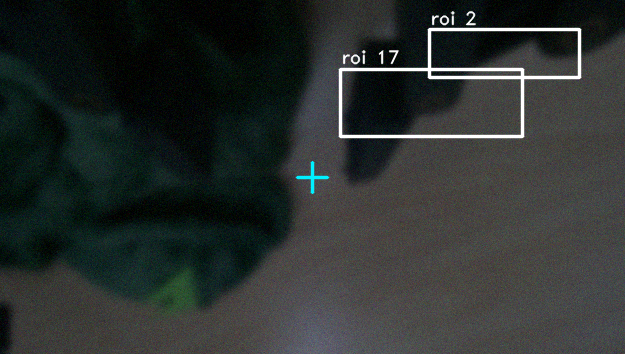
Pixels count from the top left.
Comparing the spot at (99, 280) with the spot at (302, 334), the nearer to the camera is the spot at (99, 280).
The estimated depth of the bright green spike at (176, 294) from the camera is 0.150 metres.
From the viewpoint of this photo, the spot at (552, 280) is 0.160 metres away.
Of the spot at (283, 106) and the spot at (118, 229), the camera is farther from the spot at (118, 229).
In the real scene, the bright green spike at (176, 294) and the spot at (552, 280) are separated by 0.185 metres, point to point.
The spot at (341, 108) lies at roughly 0.132 metres from the camera.
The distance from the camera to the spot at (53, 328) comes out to 0.215 metres.
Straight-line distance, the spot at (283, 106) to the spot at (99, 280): 0.128 metres.
